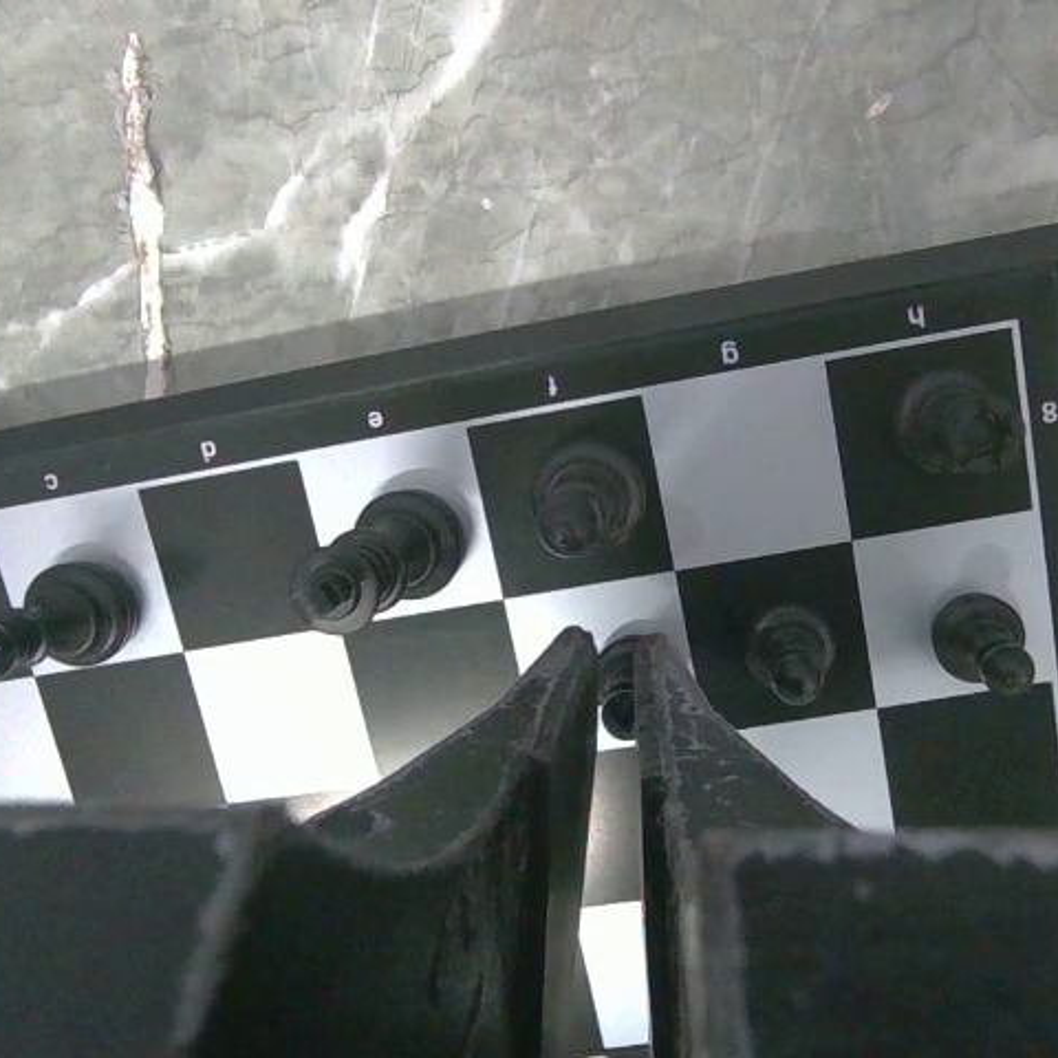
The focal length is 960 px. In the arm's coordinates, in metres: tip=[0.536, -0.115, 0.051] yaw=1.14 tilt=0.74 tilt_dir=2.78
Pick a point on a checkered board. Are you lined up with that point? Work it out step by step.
Checkered board: at (245, 706)
Where the gripper would land if lowered vertically: (628, 612)
Error right in the picture: about -0.074 m
Error up in the picture: about -0.022 m
Picture right, in the arm's axes = (cos(yaw), sin(yaw)) = (cos(1.14), sin(1.14)) = (0.418, 0.909)
Picture up, in the arm's axes = (-sin(yaw), cos(yaw)) = (-0.909, 0.418)
Move = error right * picture right + error up * picture up = -0.074 * (0.418, 0.909) + (-0.022) * (-0.909, 0.418) = (-0.011, -0.076) m
New position = tip + move = (0.536, -0.115) + (-0.011, -0.076) = (0.525, -0.191) m
Distance to move = sqrt((-0.011)^2 + (-0.076)^2) = 0.077 m
Lined up (within 0.02 m)? 0.077 >= 0.02, so no
